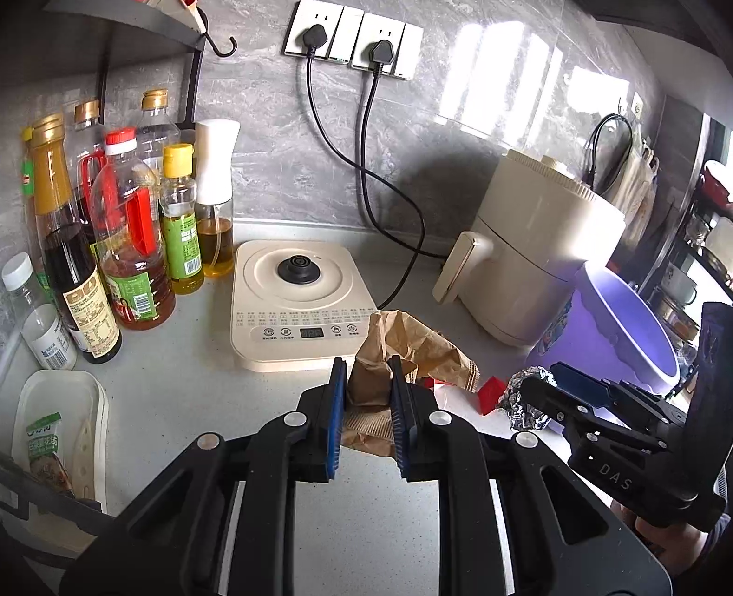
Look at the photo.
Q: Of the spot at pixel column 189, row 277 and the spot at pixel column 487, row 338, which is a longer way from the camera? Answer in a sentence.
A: Of the spot at pixel column 189, row 277 and the spot at pixel column 487, row 338, the more distant from the viewpoint is the spot at pixel column 487, row 338.
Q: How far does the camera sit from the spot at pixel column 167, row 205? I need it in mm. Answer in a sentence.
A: Relative to the camera, the spot at pixel column 167, row 205 sits at a depth of 255 millimeters.
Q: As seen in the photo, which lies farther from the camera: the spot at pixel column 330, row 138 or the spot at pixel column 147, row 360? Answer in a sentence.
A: For the spot at pixel column 330, row 138 versus the spot at pixel column 147, row 360, the deeper object is the spot at pixel column 330, row 138.
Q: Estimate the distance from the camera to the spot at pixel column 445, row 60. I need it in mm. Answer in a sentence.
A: The estimated depth of the spot at pixel column 445, row 60 from the camera is 307 millimeters.
